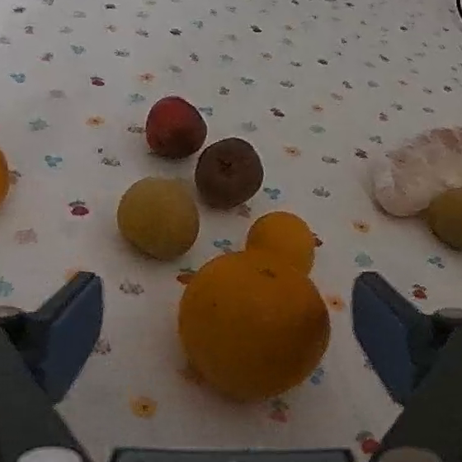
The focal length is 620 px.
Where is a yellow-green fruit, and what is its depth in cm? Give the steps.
Pixel: (156, 211)
Edge pixels: (117, 219), (198, 219)
Apparent size = 198 - 117 = 81 px
True size ≈ 2.7 cm
Depth = focal length * true size / apparent size = 620 * 2.7 / 81 = 20.7 cm
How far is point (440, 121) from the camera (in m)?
0.340
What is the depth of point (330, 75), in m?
0.351
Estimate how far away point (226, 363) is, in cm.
15.4
